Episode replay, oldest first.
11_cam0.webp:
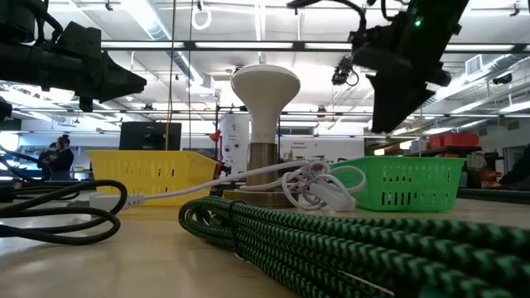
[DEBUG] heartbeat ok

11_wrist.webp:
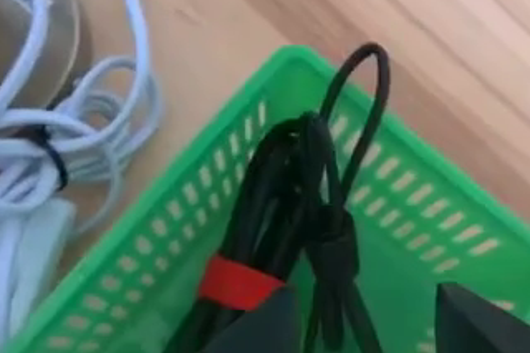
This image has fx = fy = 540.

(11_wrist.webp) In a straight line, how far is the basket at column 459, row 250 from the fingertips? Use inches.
3.4 inches.
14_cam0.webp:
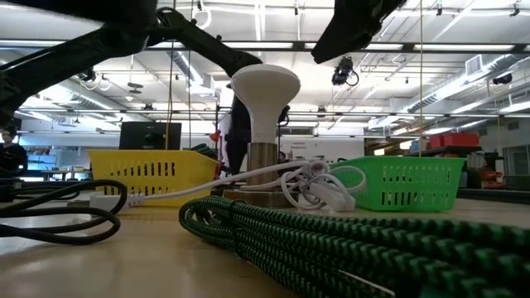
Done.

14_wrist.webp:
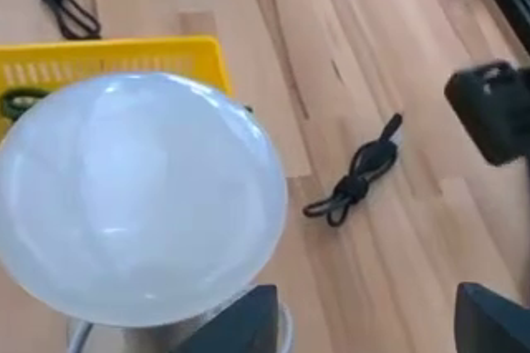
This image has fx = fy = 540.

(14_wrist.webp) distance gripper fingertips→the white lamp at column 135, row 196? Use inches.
3.6 inches.
